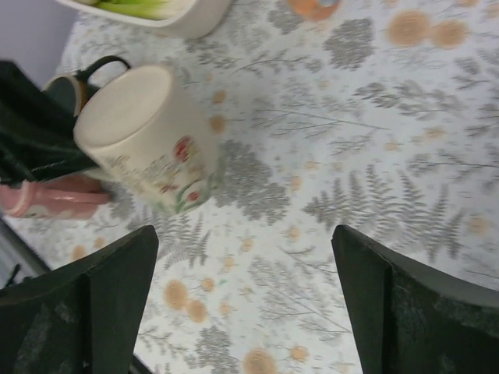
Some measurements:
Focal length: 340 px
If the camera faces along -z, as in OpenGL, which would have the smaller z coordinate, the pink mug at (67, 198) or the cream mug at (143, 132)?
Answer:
the pink mug
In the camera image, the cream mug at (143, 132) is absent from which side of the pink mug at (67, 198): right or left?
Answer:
left
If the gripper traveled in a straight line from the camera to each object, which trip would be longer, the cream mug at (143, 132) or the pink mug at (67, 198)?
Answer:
the pink mug
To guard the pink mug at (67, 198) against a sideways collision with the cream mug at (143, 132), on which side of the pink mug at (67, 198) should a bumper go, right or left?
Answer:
right
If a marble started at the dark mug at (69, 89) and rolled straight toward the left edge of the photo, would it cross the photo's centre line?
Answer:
no
